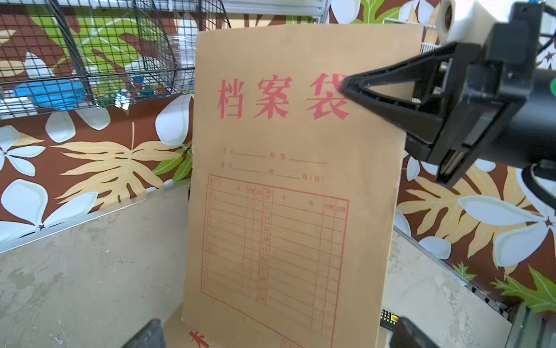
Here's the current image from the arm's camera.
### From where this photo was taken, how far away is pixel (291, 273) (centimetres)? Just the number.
22.8

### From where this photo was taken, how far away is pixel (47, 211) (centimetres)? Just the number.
53.1

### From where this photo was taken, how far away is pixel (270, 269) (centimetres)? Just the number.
23.9

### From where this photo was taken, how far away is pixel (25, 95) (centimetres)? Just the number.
32.4

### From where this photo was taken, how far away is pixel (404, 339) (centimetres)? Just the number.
8.3

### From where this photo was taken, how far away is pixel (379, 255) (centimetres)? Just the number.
19.0

